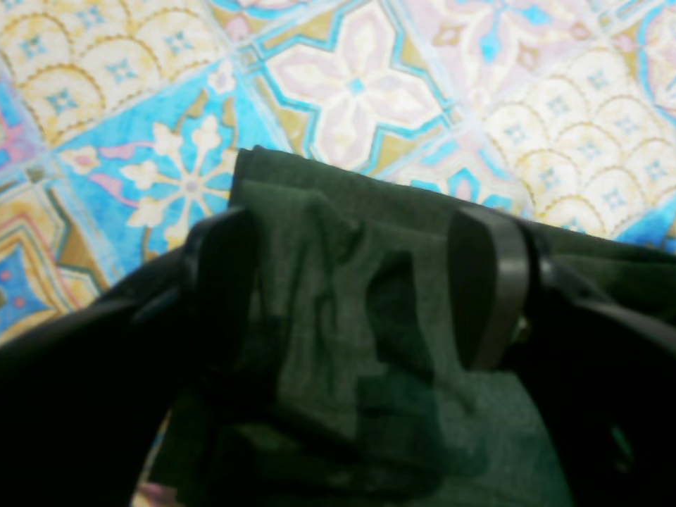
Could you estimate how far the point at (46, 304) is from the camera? 6.6 in
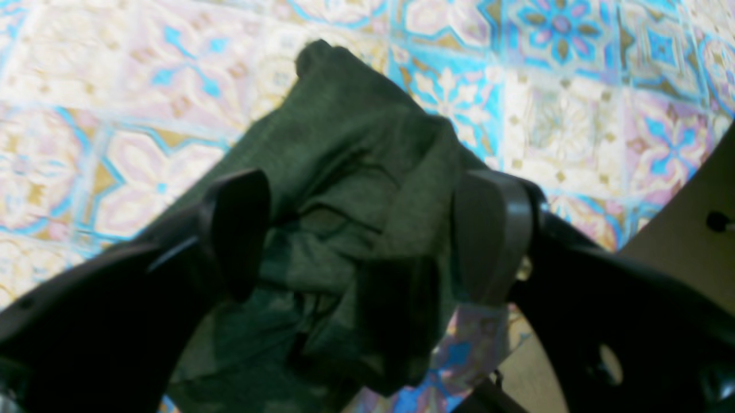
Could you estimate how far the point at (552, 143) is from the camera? 9.5 in
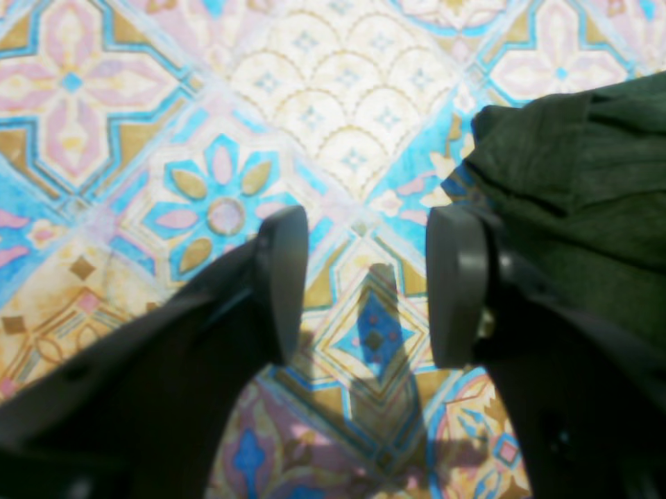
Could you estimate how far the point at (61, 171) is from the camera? 7.1 in
